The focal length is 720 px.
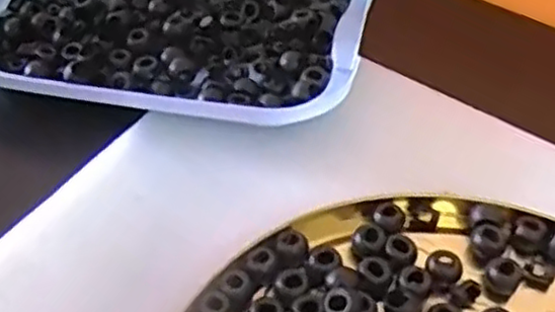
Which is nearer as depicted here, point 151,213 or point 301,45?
point 151,213

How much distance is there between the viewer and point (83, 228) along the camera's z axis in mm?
374

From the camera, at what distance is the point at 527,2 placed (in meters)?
0.52

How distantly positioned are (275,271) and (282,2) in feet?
0.61

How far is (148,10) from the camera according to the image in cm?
45.1

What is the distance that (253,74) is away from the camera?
17.17 inches

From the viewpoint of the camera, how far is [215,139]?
17.05 inches

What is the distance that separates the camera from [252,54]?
1.453 feet

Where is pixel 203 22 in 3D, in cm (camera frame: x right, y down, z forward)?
(-4.7, -8.3, 44.2)

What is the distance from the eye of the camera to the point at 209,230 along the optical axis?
401 mm

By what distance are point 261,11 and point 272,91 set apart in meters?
0.07

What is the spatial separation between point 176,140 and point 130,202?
0.05 metres

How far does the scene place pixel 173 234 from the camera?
0.39 meters

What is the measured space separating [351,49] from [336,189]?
3.38 inches

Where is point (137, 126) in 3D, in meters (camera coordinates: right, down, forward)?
(-0.084, -0.018, 0.423)

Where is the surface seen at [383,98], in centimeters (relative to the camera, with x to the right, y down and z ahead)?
(6.4, -3.5, 44.3)

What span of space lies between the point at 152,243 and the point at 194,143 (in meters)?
0.07

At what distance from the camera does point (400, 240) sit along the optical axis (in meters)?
0.38

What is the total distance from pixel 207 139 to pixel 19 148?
0.17m

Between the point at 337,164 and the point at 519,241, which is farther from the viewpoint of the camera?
the point at 337,164

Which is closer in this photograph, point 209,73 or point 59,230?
point 59,230
